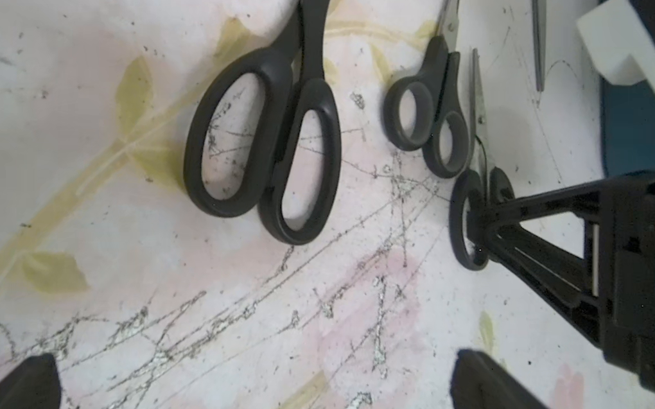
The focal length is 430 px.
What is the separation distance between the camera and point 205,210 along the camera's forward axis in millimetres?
149

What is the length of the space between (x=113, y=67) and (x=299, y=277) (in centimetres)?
10.8

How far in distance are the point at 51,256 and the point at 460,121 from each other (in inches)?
8.18

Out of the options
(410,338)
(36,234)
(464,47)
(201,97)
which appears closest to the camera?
(36,234)

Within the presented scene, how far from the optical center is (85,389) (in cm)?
13.5

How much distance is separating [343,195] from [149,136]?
0.09 metres

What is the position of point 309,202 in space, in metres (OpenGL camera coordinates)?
(-0.009, 0.002, -0.191)

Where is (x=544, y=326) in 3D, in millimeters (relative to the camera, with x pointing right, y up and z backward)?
(136, -70, -323)

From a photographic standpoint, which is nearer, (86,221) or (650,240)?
(86,221)

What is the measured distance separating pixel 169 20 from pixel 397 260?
0.15 m

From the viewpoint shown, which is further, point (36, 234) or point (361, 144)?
point (361, 144)

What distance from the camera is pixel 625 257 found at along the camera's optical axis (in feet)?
0.58

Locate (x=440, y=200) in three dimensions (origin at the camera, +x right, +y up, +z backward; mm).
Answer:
(59, 4, -250)

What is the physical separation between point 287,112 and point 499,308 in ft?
0.61

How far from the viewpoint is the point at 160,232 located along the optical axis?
147 mm

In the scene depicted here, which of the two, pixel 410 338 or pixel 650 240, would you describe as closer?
pixel 650 240

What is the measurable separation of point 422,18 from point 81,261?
0.20 meters

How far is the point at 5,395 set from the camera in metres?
0.08

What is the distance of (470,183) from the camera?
259mm

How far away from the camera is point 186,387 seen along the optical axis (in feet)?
0.52

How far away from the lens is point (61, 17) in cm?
12.0

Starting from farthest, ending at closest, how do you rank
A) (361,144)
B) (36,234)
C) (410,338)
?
(410,338), (361,144), (36,234)

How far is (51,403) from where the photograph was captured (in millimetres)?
93
